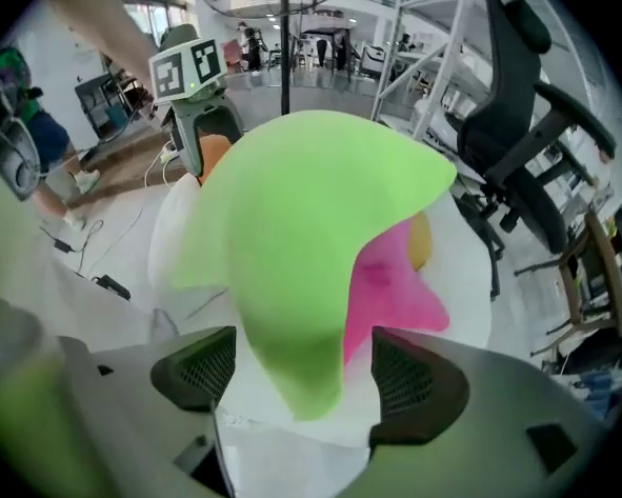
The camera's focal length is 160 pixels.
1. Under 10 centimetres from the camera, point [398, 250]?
no
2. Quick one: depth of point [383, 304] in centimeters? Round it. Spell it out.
nineteen centimetres
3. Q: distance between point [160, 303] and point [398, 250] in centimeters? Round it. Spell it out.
forty-six centimetres
